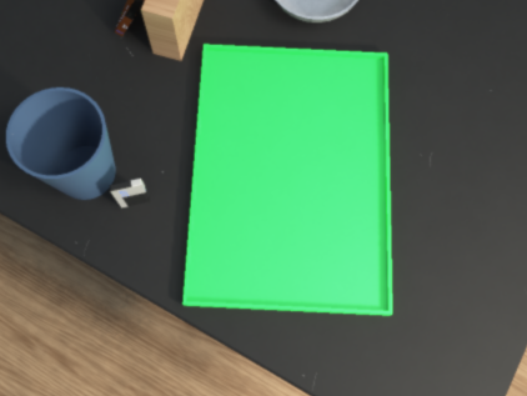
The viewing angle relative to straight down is 18°.
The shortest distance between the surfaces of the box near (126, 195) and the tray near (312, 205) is 4 cm.
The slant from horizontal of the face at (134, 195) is 90°.
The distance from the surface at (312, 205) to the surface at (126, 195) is 19 cm.
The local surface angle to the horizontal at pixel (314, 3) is 0°.
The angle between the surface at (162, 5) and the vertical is 90°.
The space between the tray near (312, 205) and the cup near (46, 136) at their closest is 8 cm.
